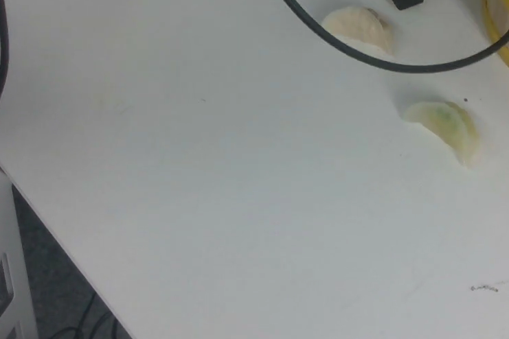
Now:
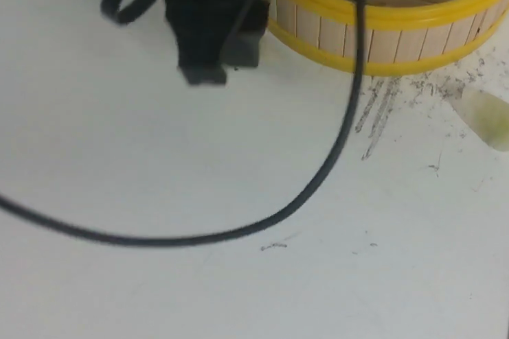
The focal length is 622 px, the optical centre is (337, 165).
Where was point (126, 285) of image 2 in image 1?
[338, 298]
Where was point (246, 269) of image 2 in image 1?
[453, 306]
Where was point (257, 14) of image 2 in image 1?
moved
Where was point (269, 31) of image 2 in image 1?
[504, 64]
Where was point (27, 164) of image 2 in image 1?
[265, 167]
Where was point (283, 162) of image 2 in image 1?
[503, 202]
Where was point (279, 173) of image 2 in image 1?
[498, 213]
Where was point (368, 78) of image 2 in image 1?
out of view
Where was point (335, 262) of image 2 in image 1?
out of view
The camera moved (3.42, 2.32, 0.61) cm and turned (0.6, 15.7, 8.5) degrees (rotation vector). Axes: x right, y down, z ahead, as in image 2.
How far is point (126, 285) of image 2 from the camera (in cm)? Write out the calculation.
Match in image 1: (338, 298)
Lens distortion: small
Without the rotation = (338, 298) rotated by (-0.6, -15.7, -8.5) degrees = (185, 321)
Disparity in x = 185 - 126 = 59 px
Pixels from centre = 185 - 337 = -152 px
Depth = (focal length × move right - pixels from centre × move ahead) / disparity = (622 × 3.42 - (-152) × 0.61) / 59 = (2127.24 - (-92.72)) / 59 = 2219.96 / 59 = 37.6 cm
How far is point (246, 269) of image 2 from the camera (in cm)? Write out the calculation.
Match in image 1: (453, 306)
Lens distortion: small
Without the rotation = (453, 306) rotated by (-0.6, -15.7, -8.5) degrees = (302, 304)
Disparity in x = 302 - 246 = 56 px
Pixels from centre = 302 - 337 = -35 px
Depth = (focal length × move right - pixels from centre × move ahead) / disparity = (622 × 3.42 - (-35) × 0.61) / 56 = (2127.24 - (-21.35)) / 56 = 2148.59 / 56 = 38.4 cm
